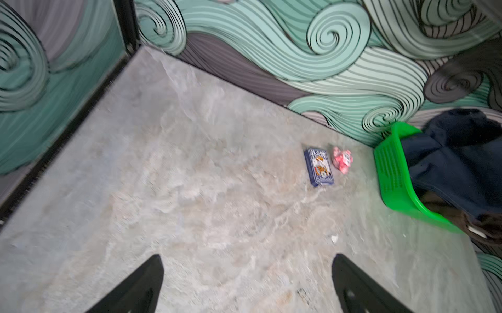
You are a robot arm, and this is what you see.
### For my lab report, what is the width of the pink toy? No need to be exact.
approx. 0.05 m

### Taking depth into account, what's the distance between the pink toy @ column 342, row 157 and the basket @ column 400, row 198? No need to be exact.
approx. 0.18 m

